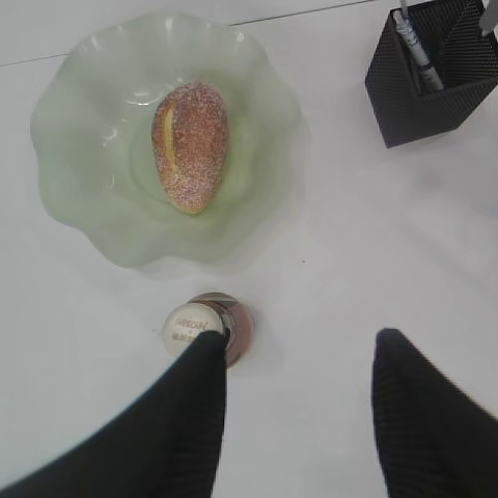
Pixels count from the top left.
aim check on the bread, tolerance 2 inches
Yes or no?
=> No
